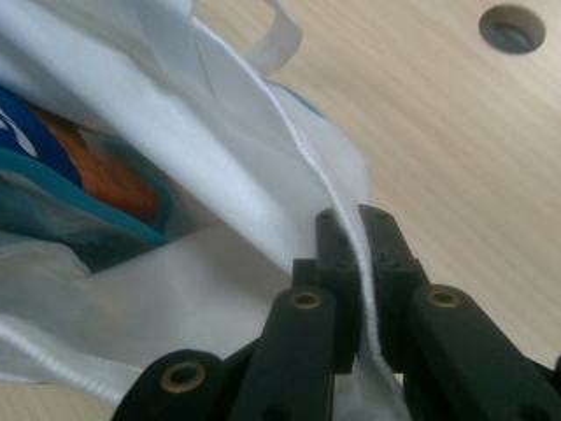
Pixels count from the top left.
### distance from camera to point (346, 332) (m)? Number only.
0.080

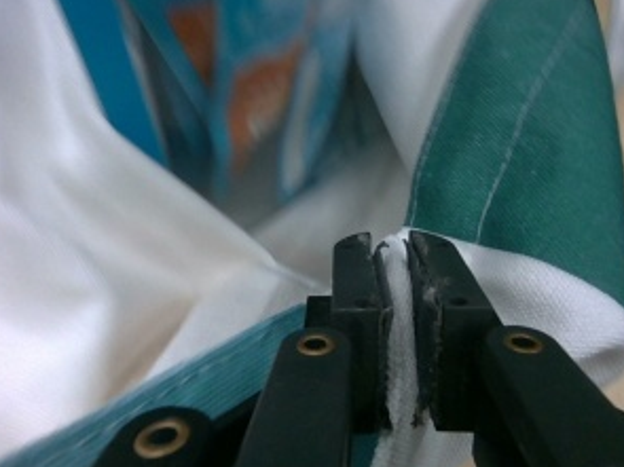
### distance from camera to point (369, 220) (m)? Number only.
0.219

